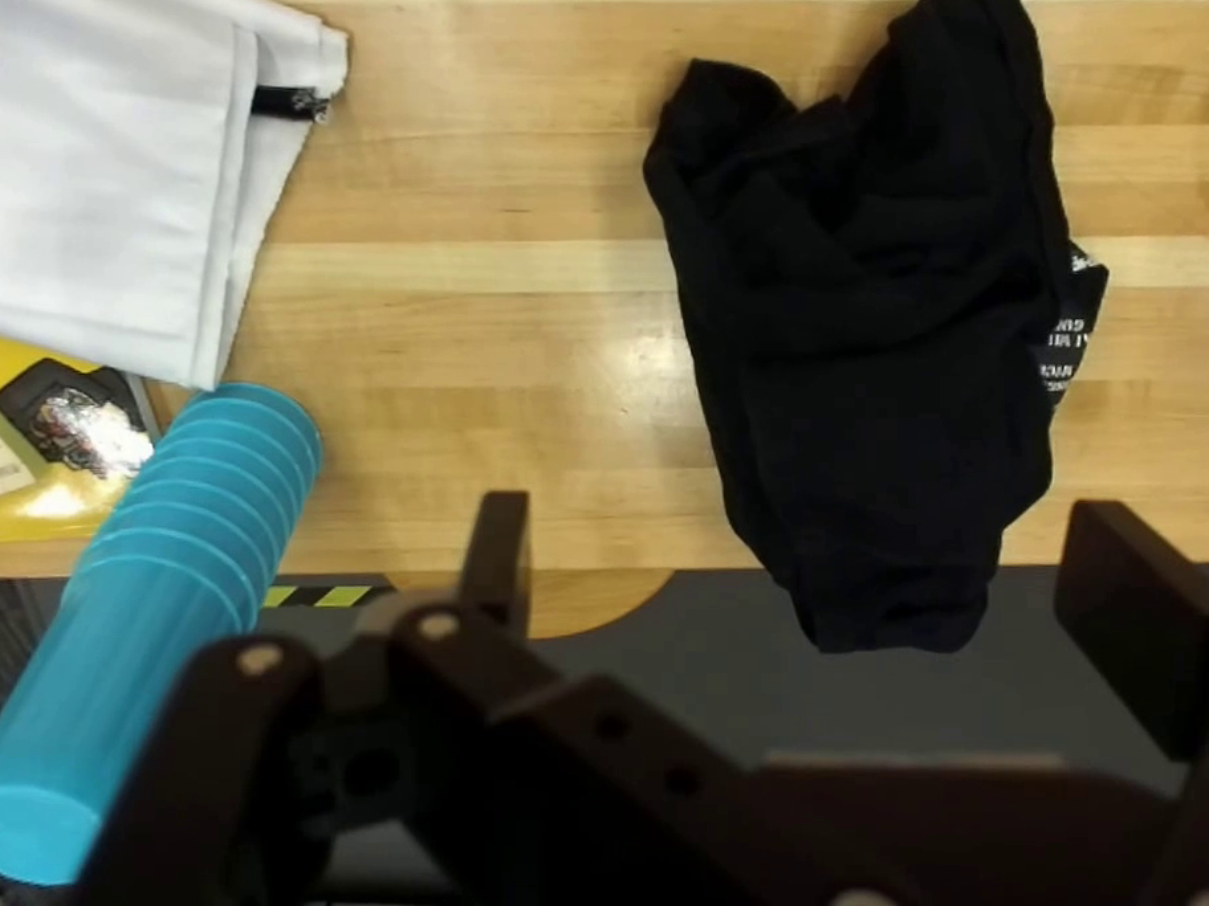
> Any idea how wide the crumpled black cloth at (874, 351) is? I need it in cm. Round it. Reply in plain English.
It measures about 19 cm.
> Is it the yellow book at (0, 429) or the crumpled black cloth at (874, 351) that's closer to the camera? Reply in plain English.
Looks like the crumpled black cloth.
